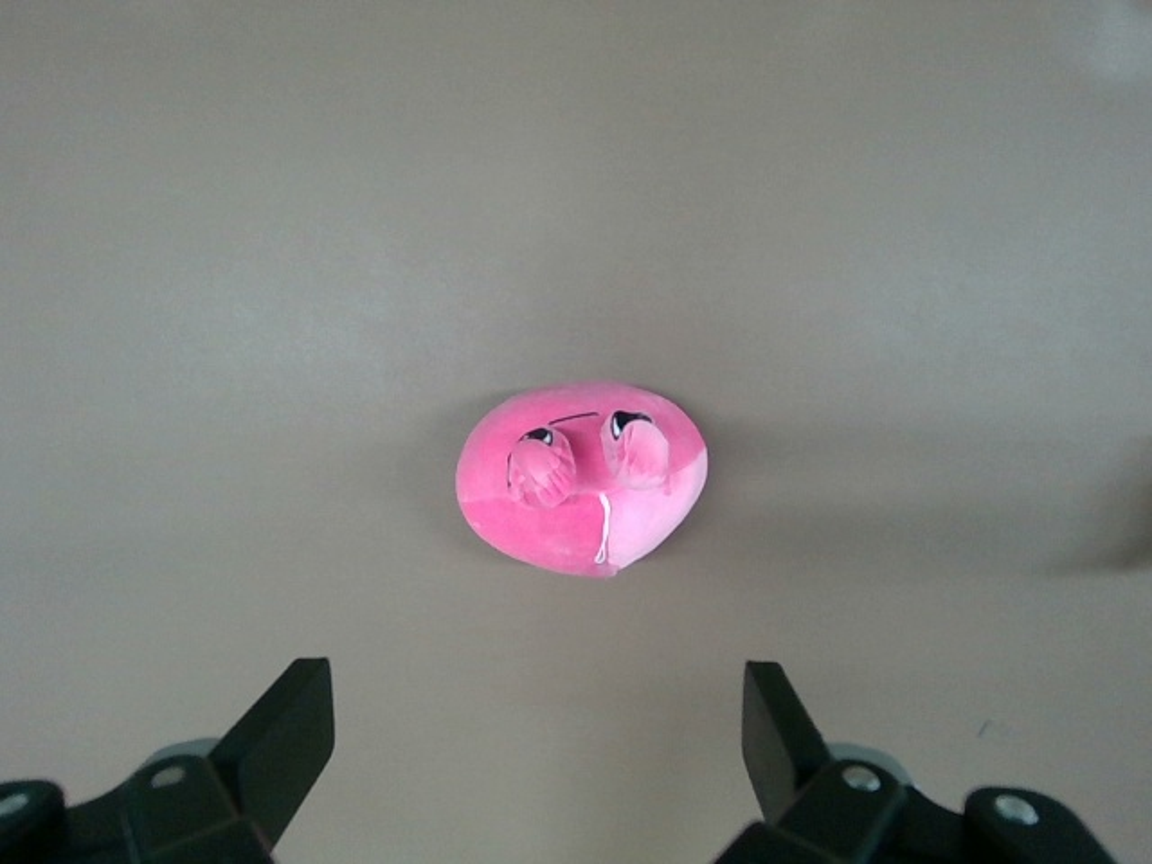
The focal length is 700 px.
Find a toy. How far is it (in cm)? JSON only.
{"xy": [578, 476], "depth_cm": 46.0}
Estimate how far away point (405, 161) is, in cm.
58.5
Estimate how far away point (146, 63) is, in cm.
57.7
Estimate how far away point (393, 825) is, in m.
0.642
